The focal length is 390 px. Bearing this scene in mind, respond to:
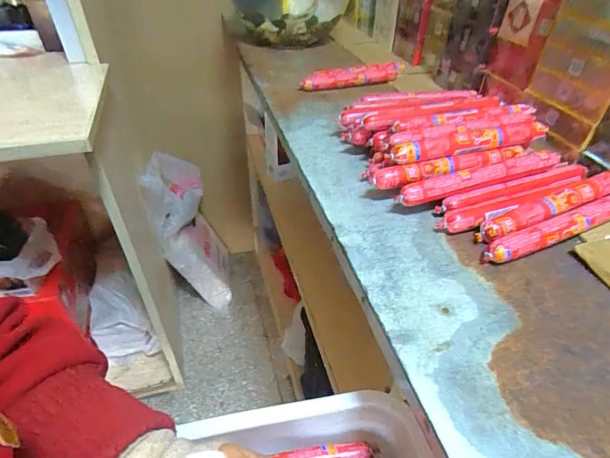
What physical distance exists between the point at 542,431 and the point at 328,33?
78.4 cm

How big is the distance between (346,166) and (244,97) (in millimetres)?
695

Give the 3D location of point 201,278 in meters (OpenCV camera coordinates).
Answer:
(-0.320, 0.154, 1.184)

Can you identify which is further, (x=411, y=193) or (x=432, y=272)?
(x=411, y=193)

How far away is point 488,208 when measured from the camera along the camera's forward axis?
0.344 meters

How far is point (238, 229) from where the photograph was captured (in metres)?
1.378

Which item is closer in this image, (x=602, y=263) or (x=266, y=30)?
(x=602, y=263)

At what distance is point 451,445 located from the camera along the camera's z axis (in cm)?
20.2

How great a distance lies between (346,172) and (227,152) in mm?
865

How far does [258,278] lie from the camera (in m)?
1.377

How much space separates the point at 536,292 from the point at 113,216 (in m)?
0.647

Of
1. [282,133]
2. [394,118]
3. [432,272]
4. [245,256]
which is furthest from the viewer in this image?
[245,256]

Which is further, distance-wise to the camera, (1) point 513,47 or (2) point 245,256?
(2) point 245,256

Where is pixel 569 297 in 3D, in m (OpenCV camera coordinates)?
(0.196, 0.051, 0.289)

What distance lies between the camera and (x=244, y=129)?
112.1 cm

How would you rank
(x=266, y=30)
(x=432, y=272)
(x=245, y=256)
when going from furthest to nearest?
(x=245, y=256) > (x=266, y=30) > (x=432, y=272)

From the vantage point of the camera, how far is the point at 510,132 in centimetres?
38.7

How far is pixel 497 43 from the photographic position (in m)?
0.538

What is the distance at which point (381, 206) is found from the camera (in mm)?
372

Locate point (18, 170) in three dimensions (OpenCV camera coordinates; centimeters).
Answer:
(-76.3, -15.5, 103.0)

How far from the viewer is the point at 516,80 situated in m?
0.515

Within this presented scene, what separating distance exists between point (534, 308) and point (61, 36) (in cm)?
80.0

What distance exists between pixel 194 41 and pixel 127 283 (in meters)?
0.639
